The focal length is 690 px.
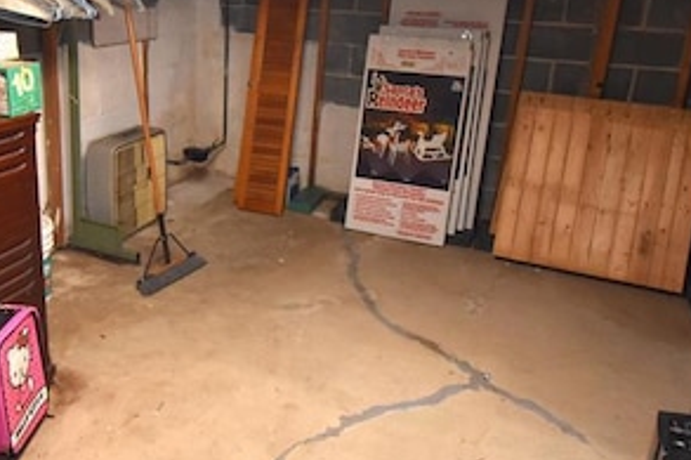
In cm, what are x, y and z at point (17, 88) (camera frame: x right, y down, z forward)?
(-110, -48, 214)

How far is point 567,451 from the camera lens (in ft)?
8.59

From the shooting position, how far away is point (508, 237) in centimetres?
414

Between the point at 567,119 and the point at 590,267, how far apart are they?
82cm

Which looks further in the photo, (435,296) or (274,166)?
(274,166)

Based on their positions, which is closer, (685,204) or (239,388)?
(239,388)

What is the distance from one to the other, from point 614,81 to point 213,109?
104 inches

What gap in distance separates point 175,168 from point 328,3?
1642 mm

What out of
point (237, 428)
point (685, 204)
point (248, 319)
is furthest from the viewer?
point (685, 204)

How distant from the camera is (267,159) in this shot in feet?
15.0

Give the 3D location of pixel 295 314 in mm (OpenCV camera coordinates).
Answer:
(-255, 398, 3314)

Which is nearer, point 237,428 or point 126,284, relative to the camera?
point 237,428

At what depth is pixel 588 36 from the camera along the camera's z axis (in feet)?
13.8

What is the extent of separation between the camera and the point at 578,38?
13.8ft

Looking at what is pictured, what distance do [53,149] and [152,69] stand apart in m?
1.13

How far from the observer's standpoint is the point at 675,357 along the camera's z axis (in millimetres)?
3327

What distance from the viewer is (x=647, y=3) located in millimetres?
4078

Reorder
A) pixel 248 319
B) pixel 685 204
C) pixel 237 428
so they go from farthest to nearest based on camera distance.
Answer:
pixel 685 204, pixel 248 319, pixel 237 428

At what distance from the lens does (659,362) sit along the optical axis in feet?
10.7

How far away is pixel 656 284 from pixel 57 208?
10.6 ft

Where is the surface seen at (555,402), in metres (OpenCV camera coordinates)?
(0.78, 0.65, 2.89)

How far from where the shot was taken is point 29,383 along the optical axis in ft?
7.31

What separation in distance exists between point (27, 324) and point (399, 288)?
1.99m
